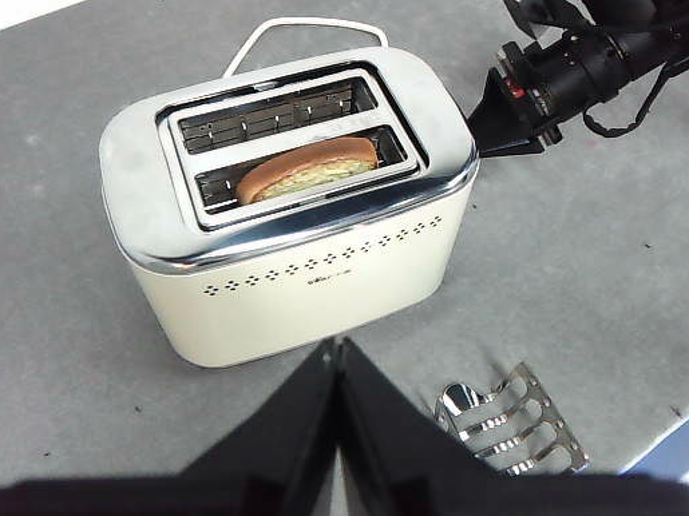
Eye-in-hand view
Query: What size is the bread at (x=316, y=163) along its longest edge?
Result: approximately 96 millimetres
Query: Does the toaster at (x=265, y=277) measure wider than 110 millimetres across?
Result: yes
